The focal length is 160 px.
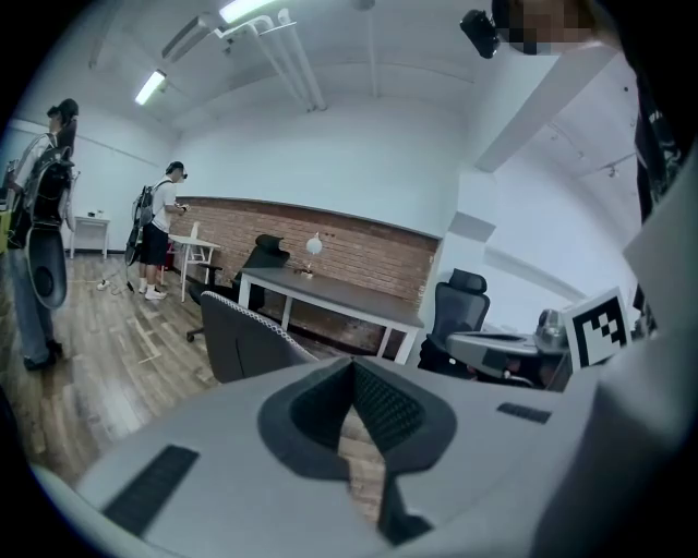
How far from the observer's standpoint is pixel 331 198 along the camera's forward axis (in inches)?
60.05

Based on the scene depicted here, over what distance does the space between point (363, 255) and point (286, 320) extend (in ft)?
3.636

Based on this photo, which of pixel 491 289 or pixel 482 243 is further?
pixel 491 289

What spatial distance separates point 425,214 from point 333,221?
919 mm

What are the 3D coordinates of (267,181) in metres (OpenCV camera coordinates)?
(-0.953, -1.128, 1.636)

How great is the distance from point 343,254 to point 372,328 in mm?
819

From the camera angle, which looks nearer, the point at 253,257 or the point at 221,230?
the point at 253,257

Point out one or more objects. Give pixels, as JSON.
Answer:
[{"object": "desk", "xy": [327, 292]}]

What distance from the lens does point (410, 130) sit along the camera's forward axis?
1.345 metres

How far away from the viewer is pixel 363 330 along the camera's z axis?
164.9 centimetres

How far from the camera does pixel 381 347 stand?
1.561 meters

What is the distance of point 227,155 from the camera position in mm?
1736

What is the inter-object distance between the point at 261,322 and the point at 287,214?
1748 millimetres

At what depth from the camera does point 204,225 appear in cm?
199.9

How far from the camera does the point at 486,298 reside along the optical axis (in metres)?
1.148

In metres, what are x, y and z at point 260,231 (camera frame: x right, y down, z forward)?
(-1.092, -0.569, 1.821)

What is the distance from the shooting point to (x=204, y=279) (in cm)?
201.8

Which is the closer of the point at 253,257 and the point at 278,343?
the point at 278,343
